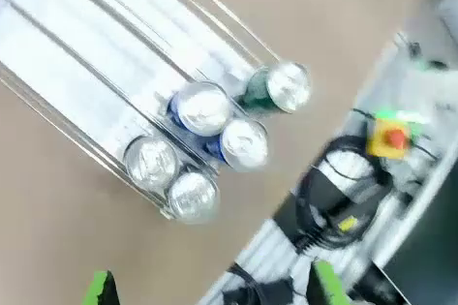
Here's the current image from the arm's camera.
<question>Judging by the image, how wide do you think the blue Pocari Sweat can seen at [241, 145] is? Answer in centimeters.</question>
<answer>~5.4 cm.</answer>
